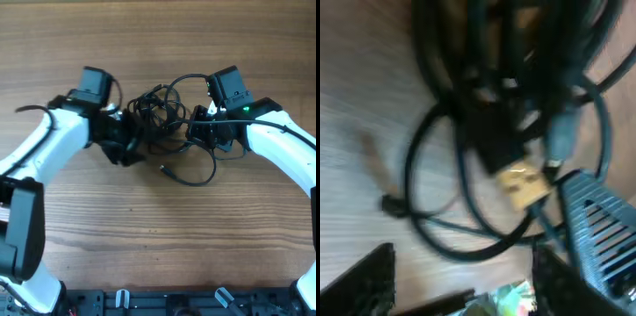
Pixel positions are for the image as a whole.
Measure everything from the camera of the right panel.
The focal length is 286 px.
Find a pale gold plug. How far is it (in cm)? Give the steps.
Location: (525, 186)
Edges: (511, 164), (534, 201)
Apparent span = √((534 - 511)² + (201 - 164)²) = 44 px
Physical span ≈ 1.3 cm
Distance from the camera = focal length · physical span / apparent span = 286 · 1.3 / 44 = 8.5 cm
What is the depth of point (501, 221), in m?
0.33
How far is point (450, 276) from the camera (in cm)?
39.3
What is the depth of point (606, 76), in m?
0.21
